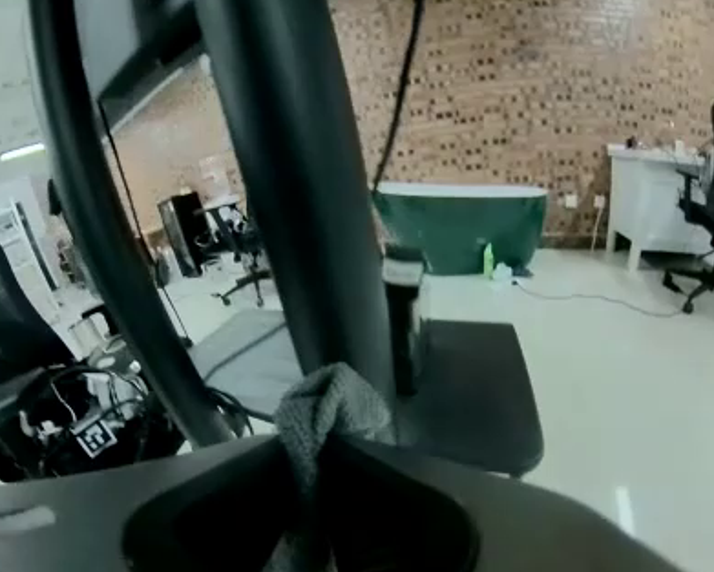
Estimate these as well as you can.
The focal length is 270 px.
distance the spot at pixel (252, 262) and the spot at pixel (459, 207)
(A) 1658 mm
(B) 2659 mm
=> (A) 1658 mm
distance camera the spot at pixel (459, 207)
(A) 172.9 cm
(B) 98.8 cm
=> (A) 172.9 cm
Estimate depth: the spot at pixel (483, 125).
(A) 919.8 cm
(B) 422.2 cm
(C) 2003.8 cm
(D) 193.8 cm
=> (D) 193.8 cm
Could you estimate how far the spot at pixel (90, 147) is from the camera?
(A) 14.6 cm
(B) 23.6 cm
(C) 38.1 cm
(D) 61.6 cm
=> (A) 14.6 cm
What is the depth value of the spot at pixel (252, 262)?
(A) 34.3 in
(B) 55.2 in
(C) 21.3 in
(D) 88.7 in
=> (D) 88.7 in
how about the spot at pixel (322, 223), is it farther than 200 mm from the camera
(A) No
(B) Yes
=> (A) No
